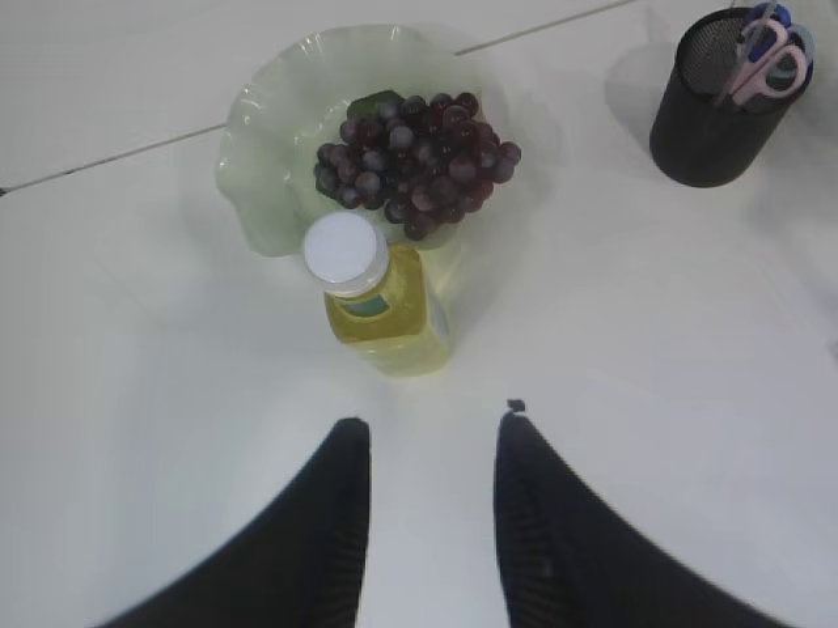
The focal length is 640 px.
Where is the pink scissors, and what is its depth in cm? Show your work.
Location: (749, 84)
Edges: (745, 60), (805, 73)
Size in the image = √((805 − 745)² + (73 − 60)²) = 61 px
Physical size ≈ 3.8 cm
Distance = focal length × physical size / size in the image = 640 × 3.8 / 61 = 39.9 cm
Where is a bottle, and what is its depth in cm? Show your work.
Location: (385, 313)
Edges: (327, 315), (425, 273)
Size in the image = √((425 − 327)² + (315 − 273)²) = 107 px
Physical size ≈ 6.2 cm
Distance = focal length × physical size / size in the image = 640 × 6.2 / 107 = 37.1 cm
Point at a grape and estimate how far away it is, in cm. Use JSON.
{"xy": [466, 98], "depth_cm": 47.4}
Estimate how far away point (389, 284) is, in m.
0.34
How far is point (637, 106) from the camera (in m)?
0.53
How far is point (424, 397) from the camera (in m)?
0.49
